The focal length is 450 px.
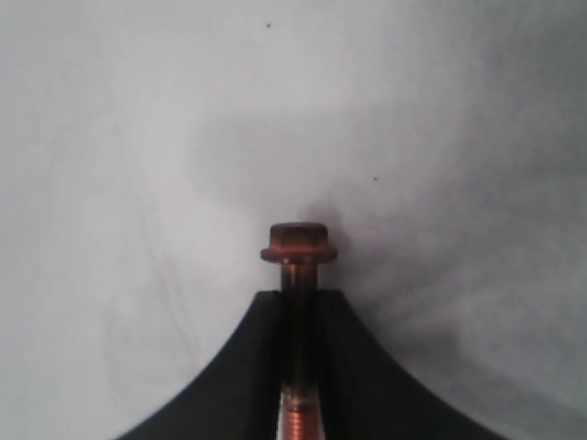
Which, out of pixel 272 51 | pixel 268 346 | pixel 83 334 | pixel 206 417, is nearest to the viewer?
pixel 206 417

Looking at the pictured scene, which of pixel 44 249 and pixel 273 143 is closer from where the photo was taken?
pixel 273 143

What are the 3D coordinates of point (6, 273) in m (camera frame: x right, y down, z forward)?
(-0.131, 0.034, 0.209)

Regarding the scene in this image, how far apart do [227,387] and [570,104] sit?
8.4 cm

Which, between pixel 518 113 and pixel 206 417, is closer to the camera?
pixel 206 417

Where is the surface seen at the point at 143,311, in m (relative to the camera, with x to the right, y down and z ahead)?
(-0.053, 0.039, 0.160)

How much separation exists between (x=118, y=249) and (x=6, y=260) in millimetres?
80

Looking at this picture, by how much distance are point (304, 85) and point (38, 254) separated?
0.144 metres

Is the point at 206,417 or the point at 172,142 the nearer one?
the point at 206,417

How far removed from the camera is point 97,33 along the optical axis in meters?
0.172

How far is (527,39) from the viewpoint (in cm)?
9.6

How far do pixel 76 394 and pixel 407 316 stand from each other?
0.470ft

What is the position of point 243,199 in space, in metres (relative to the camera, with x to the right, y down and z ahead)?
(-0.015, 0.000, 0.136)

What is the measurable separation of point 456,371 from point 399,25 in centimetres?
8.2

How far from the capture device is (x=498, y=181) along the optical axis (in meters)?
0.099

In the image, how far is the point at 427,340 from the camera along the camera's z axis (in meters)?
0.107

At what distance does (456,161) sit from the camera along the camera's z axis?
10.3 cm

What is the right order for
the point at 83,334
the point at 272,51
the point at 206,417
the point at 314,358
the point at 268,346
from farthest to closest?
the point at 83,334, the point at 272,51, the point at 314,358, the point at 268,346, the point at 206,417

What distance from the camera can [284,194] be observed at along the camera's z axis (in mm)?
128

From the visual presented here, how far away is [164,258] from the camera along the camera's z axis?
15.4 centimetres

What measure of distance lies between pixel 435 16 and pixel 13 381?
0.746ft

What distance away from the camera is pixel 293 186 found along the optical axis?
0.415 feet

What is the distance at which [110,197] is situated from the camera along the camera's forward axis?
169 mm
